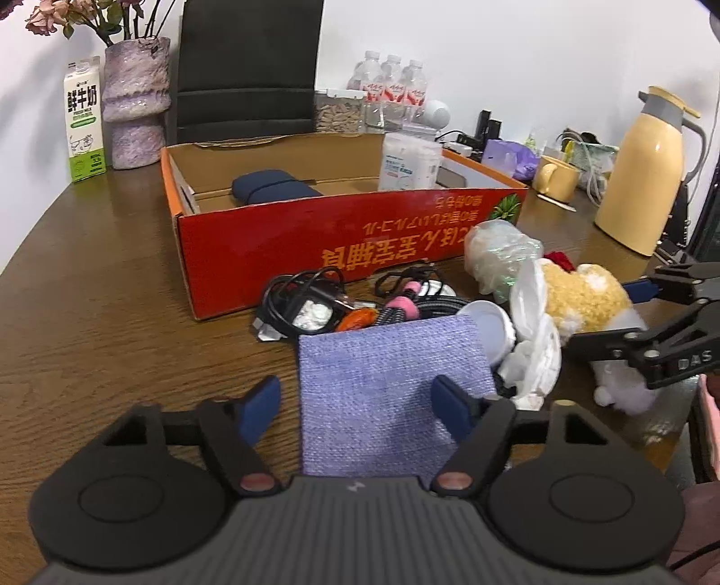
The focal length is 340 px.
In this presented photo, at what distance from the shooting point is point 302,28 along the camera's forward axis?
0.459 meters

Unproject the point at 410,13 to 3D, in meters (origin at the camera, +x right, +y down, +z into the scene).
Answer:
(0.131, -0.710, 0.596)

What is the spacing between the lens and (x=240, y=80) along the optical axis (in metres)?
0.482

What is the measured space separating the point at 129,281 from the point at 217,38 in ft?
1.588

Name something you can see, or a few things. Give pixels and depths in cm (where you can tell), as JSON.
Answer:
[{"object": "red cardboard box", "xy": [315, 234], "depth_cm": 20.7}, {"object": "milk carton", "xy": [83, 122]}, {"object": "navy case", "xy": [274, 187], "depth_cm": 32.2}, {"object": "purple vase", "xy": [135, 104], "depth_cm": 40.3}, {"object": "yellow thermos", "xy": [648, 171]}, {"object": "white tub", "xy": [407, 162], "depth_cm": 36.0}]

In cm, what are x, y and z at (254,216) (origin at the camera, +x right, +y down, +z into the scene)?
(-5.7, -4.7, 17.6)

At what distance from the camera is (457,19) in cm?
64.0

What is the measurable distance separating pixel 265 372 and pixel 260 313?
3.3cm

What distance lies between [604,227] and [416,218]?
49.7 cm

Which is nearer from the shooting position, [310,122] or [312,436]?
[312,436]

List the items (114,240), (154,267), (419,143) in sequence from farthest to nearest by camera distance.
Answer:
(419,143), (114,240), (154,267)

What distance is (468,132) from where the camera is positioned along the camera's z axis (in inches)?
35.06

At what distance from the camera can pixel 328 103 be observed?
581mm

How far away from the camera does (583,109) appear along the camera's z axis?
102.4cm

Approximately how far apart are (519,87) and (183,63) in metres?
0.990

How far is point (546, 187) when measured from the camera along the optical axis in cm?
58.4

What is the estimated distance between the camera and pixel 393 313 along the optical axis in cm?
20.4

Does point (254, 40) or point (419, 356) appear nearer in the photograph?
point (419, 356)
